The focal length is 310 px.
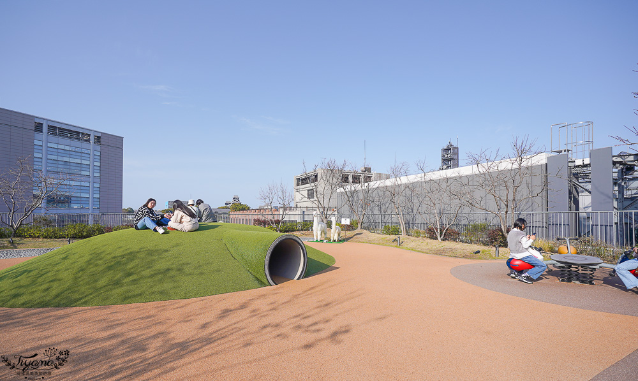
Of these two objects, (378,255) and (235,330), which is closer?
(235,330)

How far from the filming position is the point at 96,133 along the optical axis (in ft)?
154

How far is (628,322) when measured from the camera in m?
4.93

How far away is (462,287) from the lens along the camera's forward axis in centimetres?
749

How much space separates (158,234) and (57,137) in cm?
4503

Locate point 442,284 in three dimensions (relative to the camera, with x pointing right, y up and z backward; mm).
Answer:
(3115, -2374, -7816)

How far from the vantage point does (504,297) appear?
255 inches

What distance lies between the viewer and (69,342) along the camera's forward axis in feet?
13.6

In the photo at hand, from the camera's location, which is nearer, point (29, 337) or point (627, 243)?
point (29, 337)

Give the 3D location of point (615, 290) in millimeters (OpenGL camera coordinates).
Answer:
(6733, -2283, -7039)

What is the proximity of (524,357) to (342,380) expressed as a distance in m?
2.27

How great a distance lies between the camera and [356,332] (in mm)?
4508

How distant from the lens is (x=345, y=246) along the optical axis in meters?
16.6

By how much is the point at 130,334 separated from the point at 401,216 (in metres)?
19.1

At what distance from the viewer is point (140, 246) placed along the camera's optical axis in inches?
316

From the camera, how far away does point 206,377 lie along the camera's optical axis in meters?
3.25

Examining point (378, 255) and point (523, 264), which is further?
point (378, 255)

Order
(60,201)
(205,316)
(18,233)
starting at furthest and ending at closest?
(60,201)
(18,233)
(205,316)

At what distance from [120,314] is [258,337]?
9.17 feet

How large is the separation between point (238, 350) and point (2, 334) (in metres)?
3.58

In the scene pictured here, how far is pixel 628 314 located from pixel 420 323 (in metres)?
3.79

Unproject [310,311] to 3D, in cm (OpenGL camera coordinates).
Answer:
(-15, -217, -552)

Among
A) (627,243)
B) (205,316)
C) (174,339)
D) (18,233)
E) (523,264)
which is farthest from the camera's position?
(18,233)
